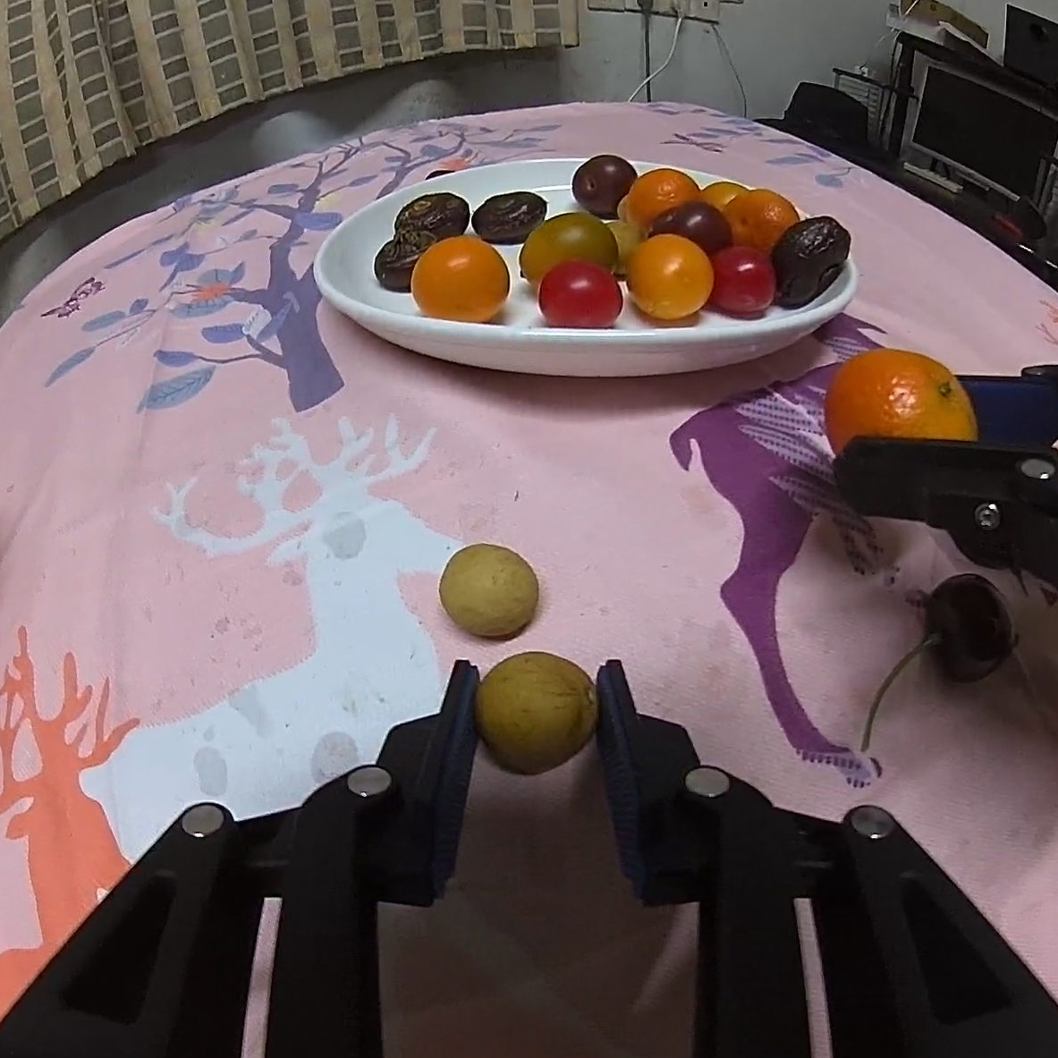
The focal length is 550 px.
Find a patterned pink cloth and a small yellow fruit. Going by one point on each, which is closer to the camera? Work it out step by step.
Patterned pink cloth: at (207, 498), depth ≈ 17.0 cm
Small yellow fruit: at (535, 707), depth ≈ 10.4 cm
Comparison: 10.4 < 17.0
Answer: small yellow fruit
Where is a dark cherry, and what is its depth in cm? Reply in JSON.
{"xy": [699, 224], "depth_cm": 20.0}
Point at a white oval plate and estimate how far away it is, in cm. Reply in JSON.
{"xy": [515, 341], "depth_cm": 15.5}
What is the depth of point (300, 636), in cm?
13.7
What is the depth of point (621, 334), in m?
0.148
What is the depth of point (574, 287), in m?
0.183
